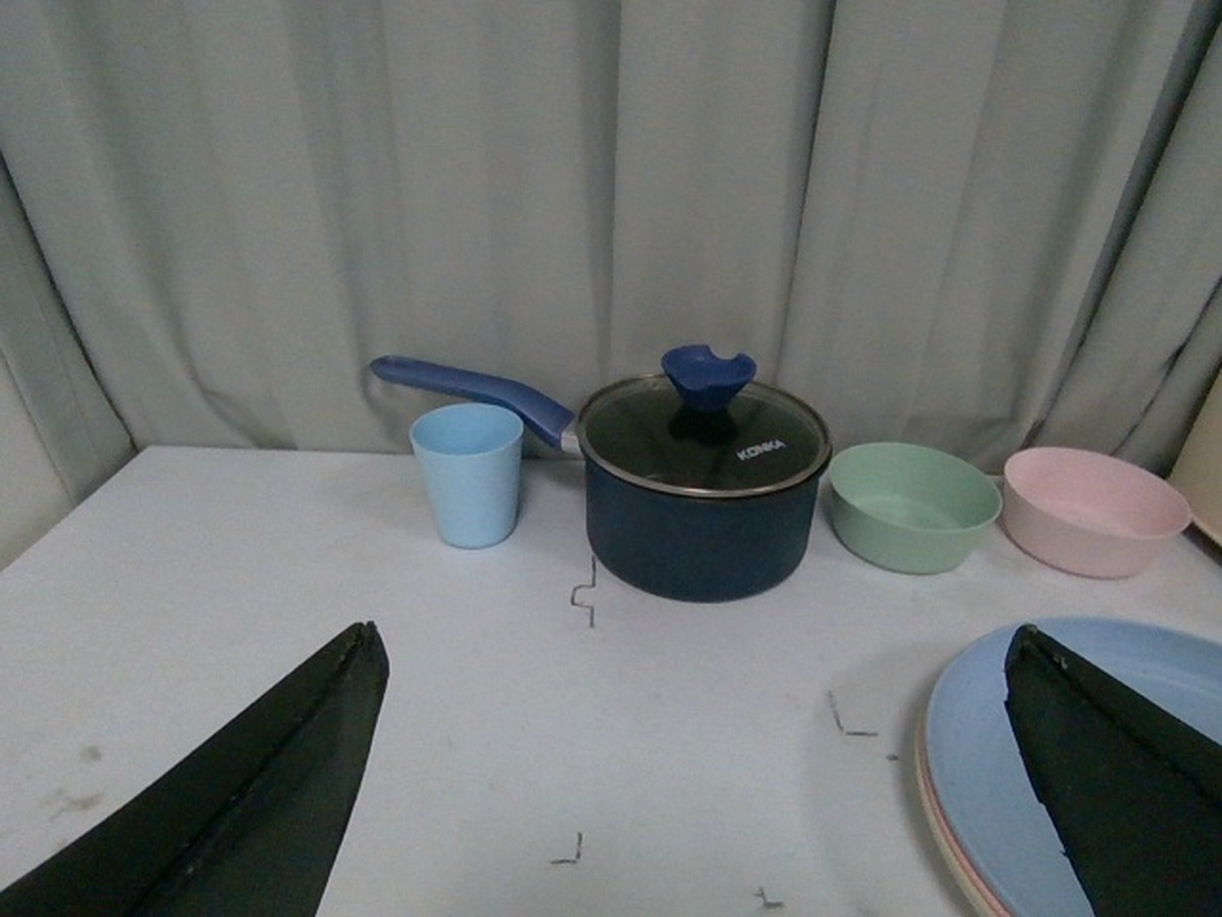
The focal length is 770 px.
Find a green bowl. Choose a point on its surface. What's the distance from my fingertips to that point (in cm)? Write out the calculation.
Where the fingertips would meet: at (677, 630), depth ≈ 10.2 cm
Green bowl: at (913, 507), depth ≈ 59.3 cm
Ahead = object depth − fingertip depth = 59.3 − 10.2 = 49.1 cm
Right of the fingertips ≈ 22.7 cm
Down from the fingertips ≈ 0.8 cm
Straight-line distance = √(ahead² + right² + down²) = √(49.1² + 22.7² + 0.8²) = 54.1 cm
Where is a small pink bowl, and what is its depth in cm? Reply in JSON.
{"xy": [1135, 514], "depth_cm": 56.9}
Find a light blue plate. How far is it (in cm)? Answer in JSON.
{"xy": [1190, 660], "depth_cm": 42.0}
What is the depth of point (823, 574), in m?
0.530
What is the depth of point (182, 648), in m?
0.462
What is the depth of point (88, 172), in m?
0.500
